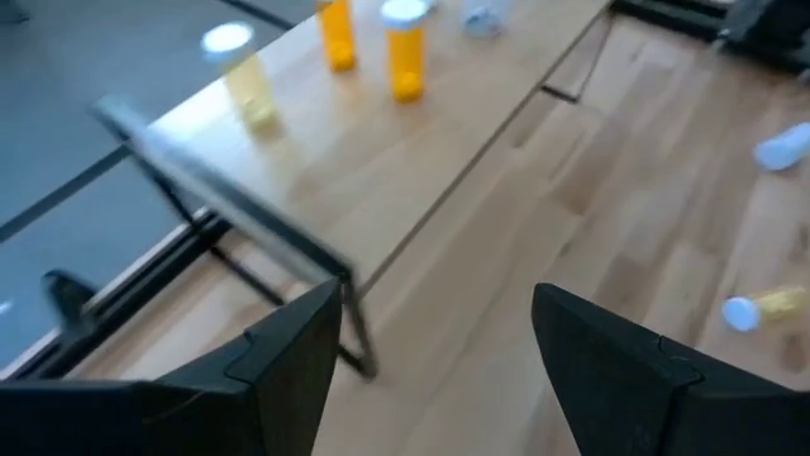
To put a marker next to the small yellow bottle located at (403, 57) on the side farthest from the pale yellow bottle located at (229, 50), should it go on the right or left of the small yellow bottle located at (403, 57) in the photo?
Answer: right
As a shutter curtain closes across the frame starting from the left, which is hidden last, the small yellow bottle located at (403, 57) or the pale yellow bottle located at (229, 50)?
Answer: the small yellow bottle
